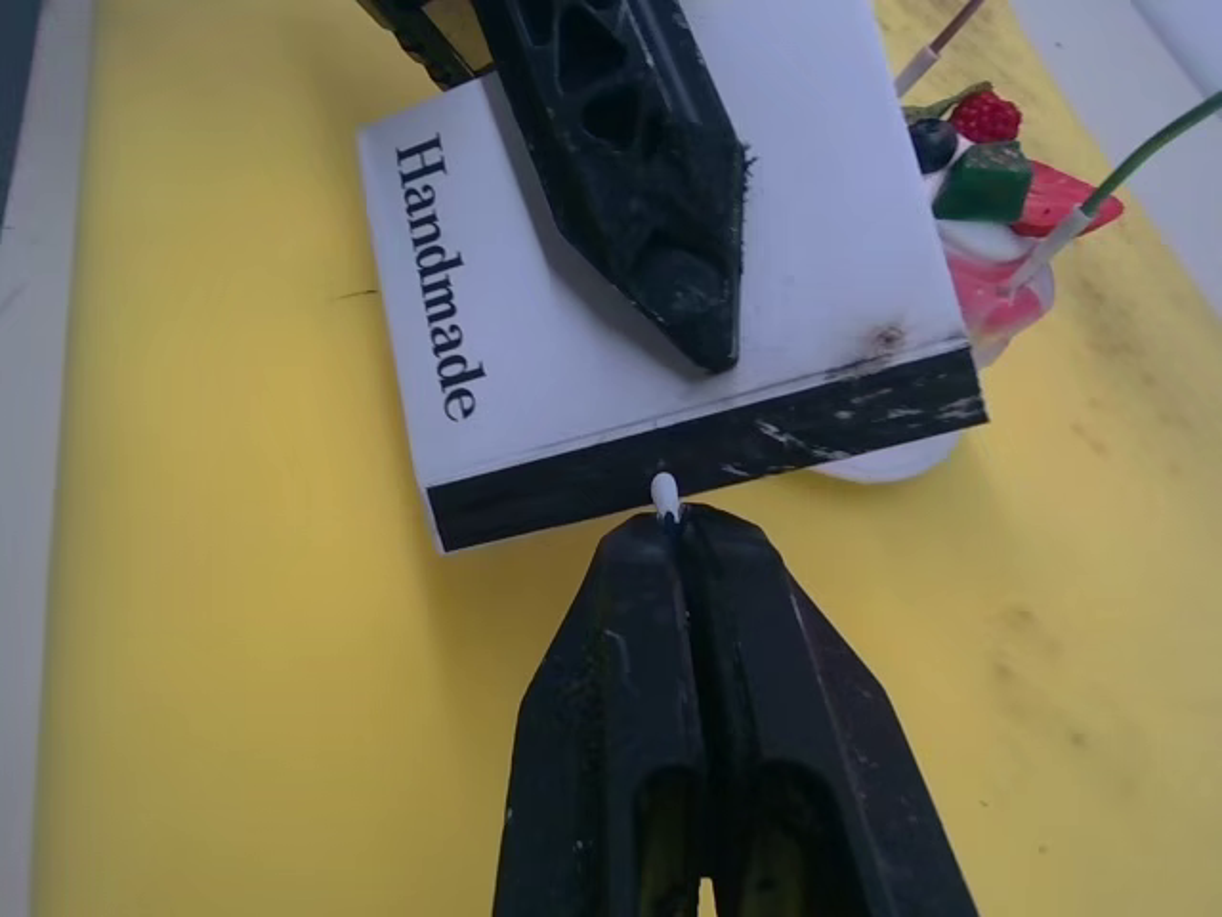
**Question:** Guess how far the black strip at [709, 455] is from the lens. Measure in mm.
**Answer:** Around 109 millimetres.

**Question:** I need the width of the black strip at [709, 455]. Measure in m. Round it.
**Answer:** Around 0.01 metres.

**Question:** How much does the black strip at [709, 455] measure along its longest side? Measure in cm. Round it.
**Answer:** Around 8 centimetres.

